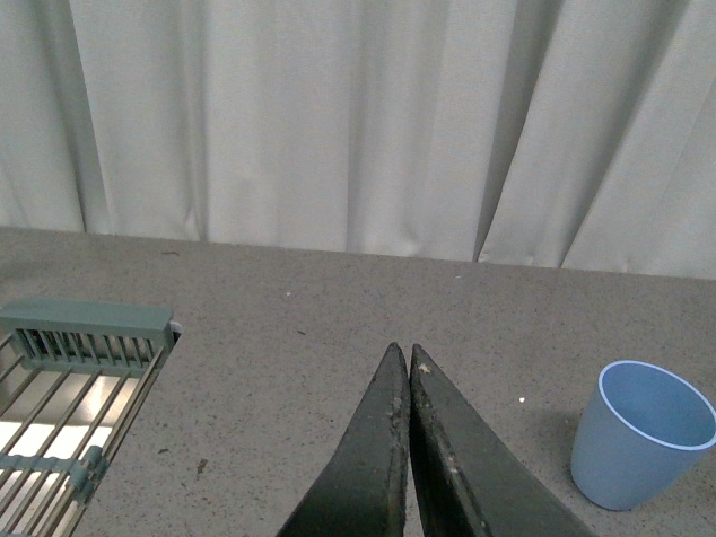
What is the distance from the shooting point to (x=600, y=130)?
560 mm

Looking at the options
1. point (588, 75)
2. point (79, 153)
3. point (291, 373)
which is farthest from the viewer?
point (79, 153)

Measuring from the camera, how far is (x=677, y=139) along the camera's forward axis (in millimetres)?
542

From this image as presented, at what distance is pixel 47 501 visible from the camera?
34.8 cm

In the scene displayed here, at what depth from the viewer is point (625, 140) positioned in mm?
540

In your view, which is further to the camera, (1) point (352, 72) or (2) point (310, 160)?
(2) point (310, 160)

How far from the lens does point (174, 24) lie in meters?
0.52

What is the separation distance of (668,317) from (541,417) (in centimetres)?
28.6

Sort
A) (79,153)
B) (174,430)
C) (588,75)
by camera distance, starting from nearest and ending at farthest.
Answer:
(174,430)
(588,75)
(79,153)

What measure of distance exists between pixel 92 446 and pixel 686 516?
0.50 meters

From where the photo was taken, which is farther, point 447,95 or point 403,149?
point 403,149

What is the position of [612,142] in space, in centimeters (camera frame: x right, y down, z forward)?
(32.1, -15.9, 56.7)

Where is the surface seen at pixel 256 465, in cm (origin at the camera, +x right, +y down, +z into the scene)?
(-8.3, 16.3, 36.8)

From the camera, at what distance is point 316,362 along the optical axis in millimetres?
471

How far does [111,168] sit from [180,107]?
128 millimetres

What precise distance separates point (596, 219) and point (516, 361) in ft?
0.83

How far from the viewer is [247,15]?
0.50 meters

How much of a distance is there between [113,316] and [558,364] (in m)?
0.49

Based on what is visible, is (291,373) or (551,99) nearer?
(291,373)

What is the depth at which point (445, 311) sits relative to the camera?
0.56 m

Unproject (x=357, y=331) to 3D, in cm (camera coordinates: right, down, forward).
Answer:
(-0.1, 7.2, 51.7)

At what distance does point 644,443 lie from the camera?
0.30 metres

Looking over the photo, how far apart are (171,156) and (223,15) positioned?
0.19 m
